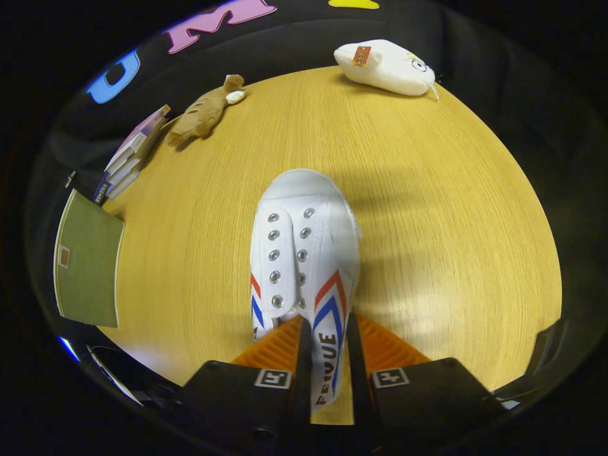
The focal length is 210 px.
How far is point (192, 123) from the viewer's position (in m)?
0.328

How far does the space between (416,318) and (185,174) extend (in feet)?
1.346

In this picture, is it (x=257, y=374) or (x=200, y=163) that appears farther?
(x=200, y=163)

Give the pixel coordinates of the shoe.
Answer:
(303, 253)

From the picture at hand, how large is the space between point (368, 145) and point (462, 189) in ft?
0.390

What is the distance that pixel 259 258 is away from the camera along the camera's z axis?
146mm

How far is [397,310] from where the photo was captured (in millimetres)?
141

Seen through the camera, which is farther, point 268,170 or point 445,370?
point 268,170

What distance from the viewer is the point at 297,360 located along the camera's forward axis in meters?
0.083

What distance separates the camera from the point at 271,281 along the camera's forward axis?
0.446ft

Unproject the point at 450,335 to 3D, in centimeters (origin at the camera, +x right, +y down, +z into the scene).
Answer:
(11.5, 10.1, 11.5)

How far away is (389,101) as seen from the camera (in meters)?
0.245

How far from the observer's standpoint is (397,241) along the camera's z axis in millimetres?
164

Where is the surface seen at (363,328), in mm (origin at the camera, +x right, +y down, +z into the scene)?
(36, 72, 112)

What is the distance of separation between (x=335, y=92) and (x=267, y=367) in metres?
0.427

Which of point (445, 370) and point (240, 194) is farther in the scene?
point (240, 194)

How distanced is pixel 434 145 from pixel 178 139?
45.6 cm

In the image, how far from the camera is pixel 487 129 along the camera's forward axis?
0.551 feet

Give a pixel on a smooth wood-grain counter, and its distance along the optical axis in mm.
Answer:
(428,209), 164 mm
